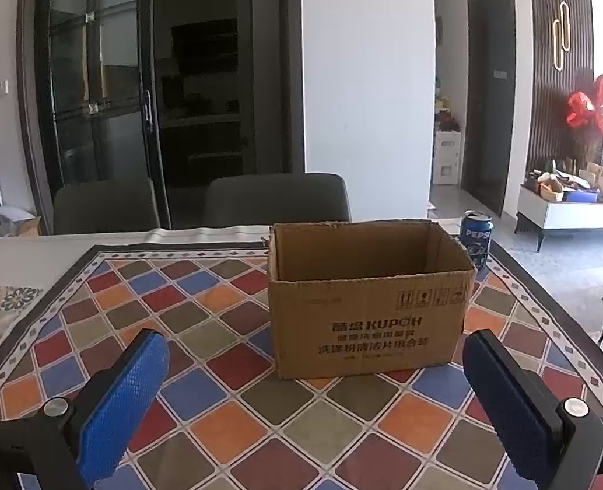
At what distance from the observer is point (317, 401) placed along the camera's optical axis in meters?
0.399

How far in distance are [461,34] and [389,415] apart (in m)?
3.877

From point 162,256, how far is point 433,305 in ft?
1.961

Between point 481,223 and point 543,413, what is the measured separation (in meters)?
0.606

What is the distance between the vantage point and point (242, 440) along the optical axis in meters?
0.350

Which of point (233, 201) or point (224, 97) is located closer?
point (233, 201)

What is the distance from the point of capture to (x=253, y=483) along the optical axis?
0.298 meters

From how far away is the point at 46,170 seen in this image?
1.665m

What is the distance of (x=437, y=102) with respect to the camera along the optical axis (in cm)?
367.1

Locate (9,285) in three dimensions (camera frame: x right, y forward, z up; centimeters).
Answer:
(-69.0, 63.3, -10.4)

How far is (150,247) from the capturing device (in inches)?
31.67

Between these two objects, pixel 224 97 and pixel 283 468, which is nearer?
pixel 283 468

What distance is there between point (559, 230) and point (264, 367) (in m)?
2.532

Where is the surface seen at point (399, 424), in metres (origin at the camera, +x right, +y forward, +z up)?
(0.108, 0.358, -0.203)

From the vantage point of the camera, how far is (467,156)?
135.27 inches

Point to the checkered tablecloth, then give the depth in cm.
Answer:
(262, 445), 34.2 cm

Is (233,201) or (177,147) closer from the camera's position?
(233,201)

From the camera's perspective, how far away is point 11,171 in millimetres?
1560
